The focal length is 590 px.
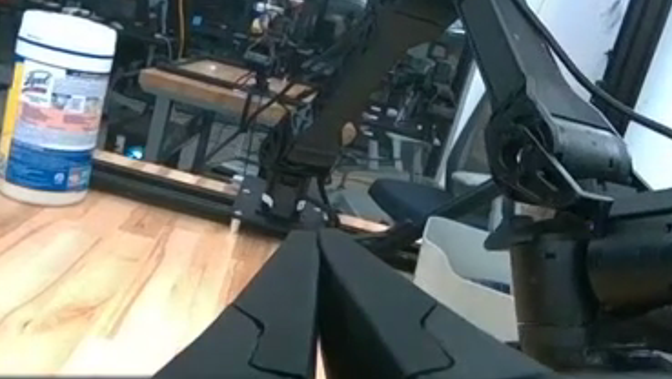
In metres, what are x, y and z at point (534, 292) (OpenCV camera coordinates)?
(0.113, 0.059, 0.361)

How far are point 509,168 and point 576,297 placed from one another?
0.083 meters

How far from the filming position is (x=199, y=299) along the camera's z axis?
1.830 feet

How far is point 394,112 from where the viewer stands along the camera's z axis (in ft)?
9.673

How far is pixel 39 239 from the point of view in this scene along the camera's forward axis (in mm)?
573

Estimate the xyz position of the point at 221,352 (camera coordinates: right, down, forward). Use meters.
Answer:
(-0.012, 0.017, 0.063)

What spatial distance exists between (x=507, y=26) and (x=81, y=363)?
394 millimetres

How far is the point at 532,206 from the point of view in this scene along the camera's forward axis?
1.226 ft

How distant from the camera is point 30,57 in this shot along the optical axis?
1.979 feet

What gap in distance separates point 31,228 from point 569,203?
51.2 cm

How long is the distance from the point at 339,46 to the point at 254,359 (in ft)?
2.014

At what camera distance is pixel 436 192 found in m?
2.780

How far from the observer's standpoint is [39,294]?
480 mm

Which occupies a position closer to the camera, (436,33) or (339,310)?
(339,310)

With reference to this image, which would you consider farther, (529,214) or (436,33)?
(436,33)

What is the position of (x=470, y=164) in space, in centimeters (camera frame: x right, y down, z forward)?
(60.6, -11.7, 279.3)

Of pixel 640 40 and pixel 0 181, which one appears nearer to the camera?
pixel 0 181

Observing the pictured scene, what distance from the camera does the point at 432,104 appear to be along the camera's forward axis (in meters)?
2.882

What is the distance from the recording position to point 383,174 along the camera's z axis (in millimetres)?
3226

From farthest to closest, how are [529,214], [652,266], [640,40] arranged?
[640,40] > [529,214] > [652,266]

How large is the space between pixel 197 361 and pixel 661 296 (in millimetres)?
297

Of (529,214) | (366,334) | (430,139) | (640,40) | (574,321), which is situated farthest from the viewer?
(430,139)

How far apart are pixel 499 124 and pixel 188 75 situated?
6.311ft
